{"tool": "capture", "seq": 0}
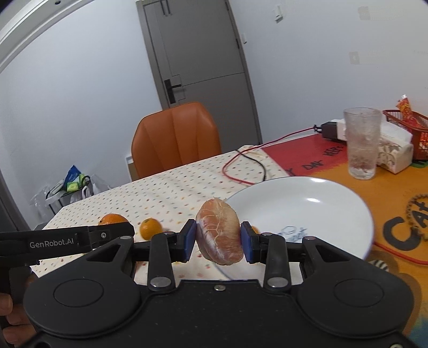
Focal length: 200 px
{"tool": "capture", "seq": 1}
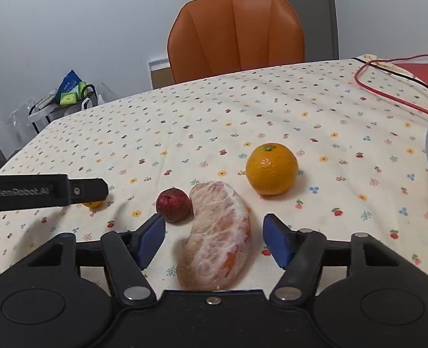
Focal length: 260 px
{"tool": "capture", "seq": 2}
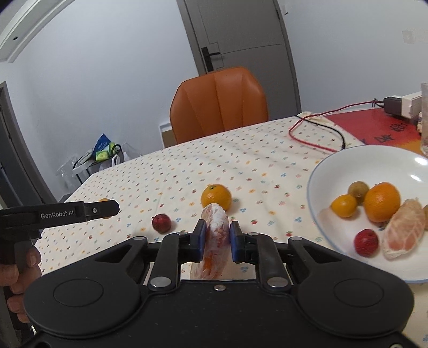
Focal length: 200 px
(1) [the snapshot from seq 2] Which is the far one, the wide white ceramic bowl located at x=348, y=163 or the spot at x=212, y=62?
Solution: The spot at x=212, y=62.
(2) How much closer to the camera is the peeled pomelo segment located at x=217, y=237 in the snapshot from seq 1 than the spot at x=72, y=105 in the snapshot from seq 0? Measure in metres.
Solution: 1.409 metres.
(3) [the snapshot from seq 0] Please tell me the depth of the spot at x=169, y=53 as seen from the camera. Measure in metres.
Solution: 1.590 metres.
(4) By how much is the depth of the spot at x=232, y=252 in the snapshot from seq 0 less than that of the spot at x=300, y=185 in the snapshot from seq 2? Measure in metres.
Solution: 0.142 metres.
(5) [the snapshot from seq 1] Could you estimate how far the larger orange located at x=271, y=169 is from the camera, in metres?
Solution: 0.178 metres.
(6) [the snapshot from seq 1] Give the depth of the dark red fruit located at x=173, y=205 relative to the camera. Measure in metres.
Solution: 0.187 metres.
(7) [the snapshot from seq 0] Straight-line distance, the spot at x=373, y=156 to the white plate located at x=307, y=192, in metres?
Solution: 0.159 metres.
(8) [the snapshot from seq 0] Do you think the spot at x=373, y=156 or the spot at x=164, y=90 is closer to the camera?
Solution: The spot at x=373, y=156.
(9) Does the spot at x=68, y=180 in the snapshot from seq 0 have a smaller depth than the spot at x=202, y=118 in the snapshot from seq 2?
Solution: No.
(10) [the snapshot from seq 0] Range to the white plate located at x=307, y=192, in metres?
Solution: 0.287 metres.
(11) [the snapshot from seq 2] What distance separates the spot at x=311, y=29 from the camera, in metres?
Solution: 1.014 metres.
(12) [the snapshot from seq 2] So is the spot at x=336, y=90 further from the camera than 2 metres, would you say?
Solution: No.
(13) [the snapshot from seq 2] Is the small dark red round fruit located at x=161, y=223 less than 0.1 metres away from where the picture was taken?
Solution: No.
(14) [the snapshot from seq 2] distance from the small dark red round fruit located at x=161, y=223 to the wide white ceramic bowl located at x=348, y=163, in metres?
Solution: 0.258 metres.
